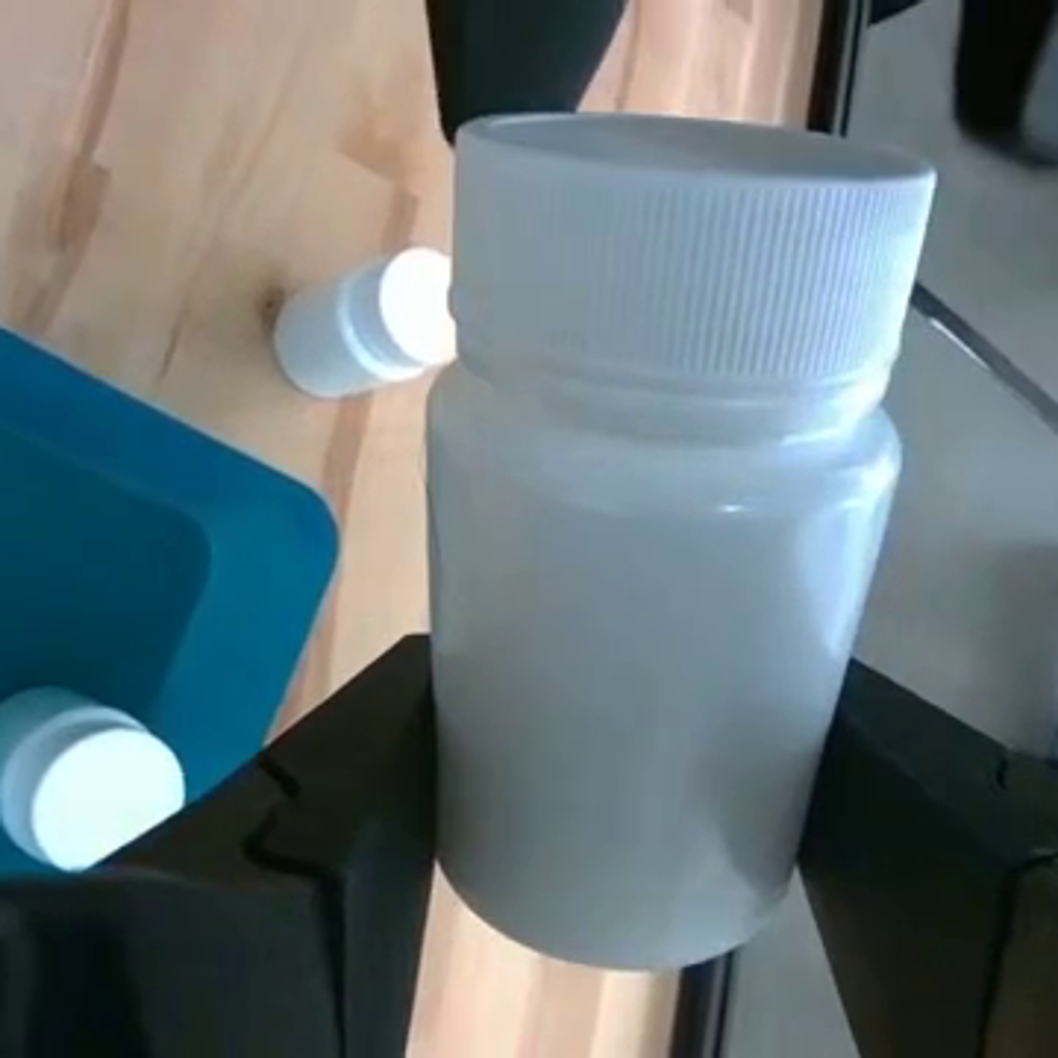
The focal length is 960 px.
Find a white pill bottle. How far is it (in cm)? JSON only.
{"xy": [668, 442], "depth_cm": 6.2}
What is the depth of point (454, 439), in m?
0.07
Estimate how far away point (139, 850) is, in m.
0.06
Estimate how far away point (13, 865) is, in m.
0.28
